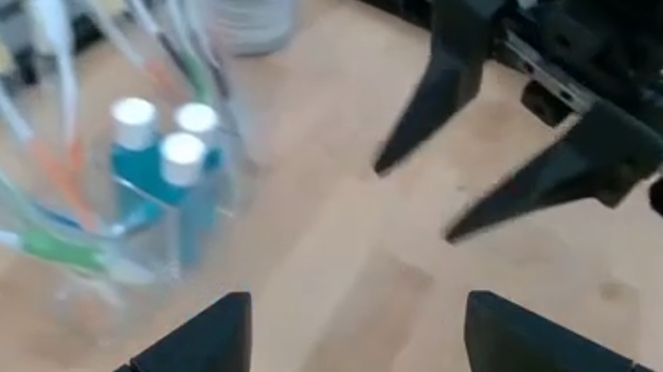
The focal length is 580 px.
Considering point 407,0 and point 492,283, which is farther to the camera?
point 492,283

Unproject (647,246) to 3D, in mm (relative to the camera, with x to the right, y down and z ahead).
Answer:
(245, 47, 456)

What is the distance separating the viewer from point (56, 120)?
0.43m

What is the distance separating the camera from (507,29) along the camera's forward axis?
251 mm

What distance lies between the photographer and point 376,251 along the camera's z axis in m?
0.41

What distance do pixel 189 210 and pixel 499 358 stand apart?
0.26m

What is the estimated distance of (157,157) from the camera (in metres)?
0.31

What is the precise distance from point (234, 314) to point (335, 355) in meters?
0.27

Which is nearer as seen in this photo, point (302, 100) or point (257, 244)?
point (257, 244)

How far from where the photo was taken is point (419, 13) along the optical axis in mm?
302

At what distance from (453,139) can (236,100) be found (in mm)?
186

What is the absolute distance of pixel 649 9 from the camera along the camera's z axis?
0.707 feet

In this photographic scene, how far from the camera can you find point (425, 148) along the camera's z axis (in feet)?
1.59

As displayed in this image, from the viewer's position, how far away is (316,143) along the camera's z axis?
0.47 m

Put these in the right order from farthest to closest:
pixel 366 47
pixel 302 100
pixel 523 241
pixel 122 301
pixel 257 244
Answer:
pixel 366 47, pixel 302 100, pixel 523 241, pixel 257 244, pixel 122 301

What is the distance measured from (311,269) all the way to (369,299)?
44mm

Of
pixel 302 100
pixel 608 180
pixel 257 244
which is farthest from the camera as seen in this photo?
pixel 302 100

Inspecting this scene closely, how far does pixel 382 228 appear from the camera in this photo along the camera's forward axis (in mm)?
420

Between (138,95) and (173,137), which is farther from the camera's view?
(138,95)

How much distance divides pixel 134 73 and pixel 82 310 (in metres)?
0.22

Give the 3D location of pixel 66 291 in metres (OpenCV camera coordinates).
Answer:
(-0.160, 0.064, 0.338)

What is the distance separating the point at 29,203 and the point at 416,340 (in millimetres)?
237

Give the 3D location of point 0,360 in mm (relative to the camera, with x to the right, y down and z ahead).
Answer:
(-183, 97, 305)
